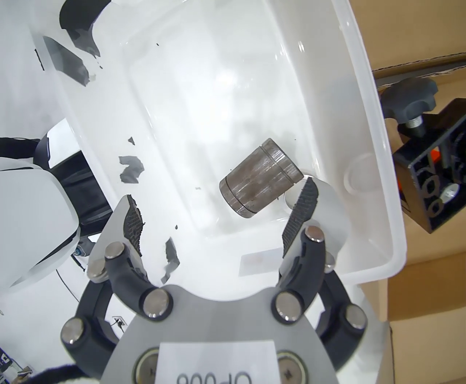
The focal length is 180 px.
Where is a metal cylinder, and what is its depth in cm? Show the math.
Pixel: (260, 178)
Opposite edges: (230, 206), (287, 156)
Apparent span = √((287 - 230)² + (206 - 156)²) = 76 px
Real span ≈ 7.0 cm
Depth = focal length × real span / apparent span = 180 × 7.0 / 76 = 16.6 cm
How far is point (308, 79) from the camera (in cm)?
16.8
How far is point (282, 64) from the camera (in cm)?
17.0
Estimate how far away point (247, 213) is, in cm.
17.2
